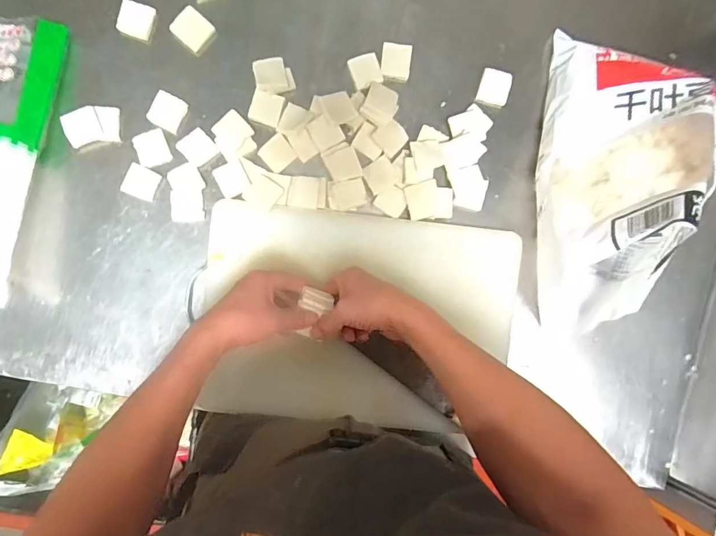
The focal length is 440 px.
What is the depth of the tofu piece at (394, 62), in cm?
61.6
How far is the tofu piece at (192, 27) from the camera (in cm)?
60.6
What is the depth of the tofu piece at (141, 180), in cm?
61.2
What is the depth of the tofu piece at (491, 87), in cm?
62.3
